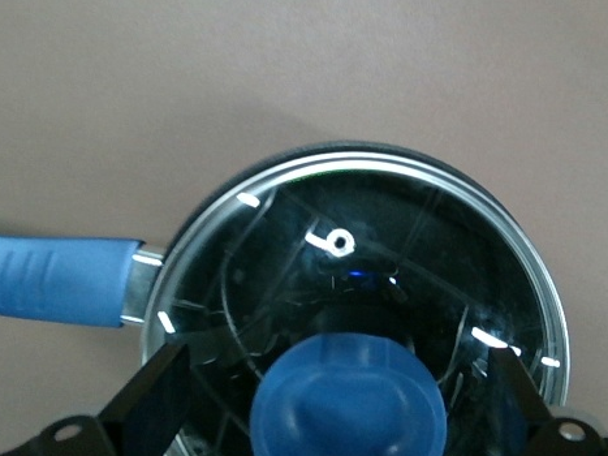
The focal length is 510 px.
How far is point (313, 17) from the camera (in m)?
0.278
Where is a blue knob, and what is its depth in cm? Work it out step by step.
Pixel: (349, 413)
Endpoints: (253, 402), (442, 402)
Span in the image = 442 - 253 = 189 px
Real span ≈ 5.6 cm
Depth = focal length * real span / span in the image = 510 * 5.6 / 189 = 15.1 cm
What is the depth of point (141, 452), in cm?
11.8
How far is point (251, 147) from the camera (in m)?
0.282
